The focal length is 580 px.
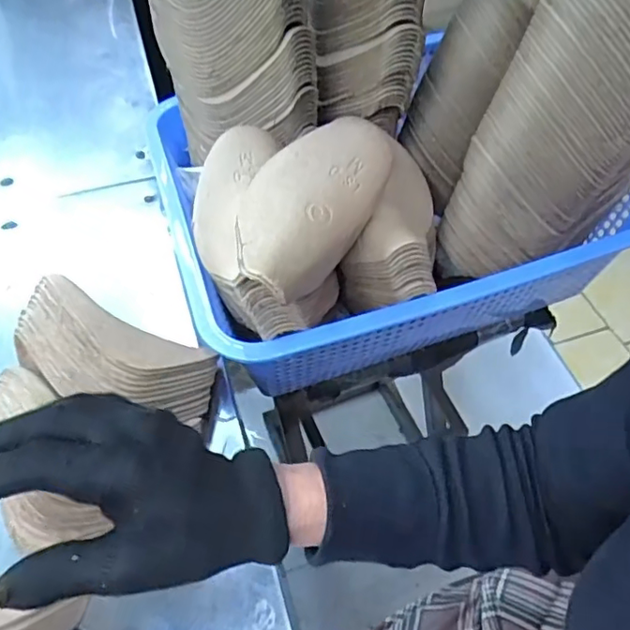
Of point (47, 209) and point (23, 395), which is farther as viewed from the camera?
point (47, 209)

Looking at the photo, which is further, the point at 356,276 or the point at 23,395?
the point at 356,276

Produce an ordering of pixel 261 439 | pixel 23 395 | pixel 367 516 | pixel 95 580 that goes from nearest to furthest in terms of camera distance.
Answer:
pixel 95 580
pixel 367 516
pixel 23 395
pixel 261 439

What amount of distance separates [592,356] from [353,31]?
120.2 centimetres

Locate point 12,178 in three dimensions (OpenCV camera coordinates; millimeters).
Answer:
(-347, -157, 654)

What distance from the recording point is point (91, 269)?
0.58 m

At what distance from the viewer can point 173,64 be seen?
0.49m

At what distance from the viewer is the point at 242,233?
41.4 cm

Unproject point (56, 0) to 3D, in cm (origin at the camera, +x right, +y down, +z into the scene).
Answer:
(-46.8, -56.9, 101.2)

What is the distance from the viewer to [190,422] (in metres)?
0.44

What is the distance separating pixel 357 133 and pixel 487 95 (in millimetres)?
165

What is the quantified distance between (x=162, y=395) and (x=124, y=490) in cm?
15.9

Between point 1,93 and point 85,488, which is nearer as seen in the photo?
point 85,488

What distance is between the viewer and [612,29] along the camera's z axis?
0.36 meters

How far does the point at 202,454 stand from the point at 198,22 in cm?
33.1

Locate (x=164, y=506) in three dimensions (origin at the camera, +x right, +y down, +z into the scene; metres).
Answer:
(-0.071, 0.089, 0.278)

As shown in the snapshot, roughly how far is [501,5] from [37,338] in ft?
1.43

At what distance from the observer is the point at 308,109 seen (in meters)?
0.50

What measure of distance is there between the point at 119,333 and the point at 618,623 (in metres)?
0.34

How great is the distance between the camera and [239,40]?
442 millimetres

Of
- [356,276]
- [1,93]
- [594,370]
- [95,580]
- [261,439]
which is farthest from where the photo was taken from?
[594,370]

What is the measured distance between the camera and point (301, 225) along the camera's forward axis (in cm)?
41.0

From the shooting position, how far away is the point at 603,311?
1.40 meters
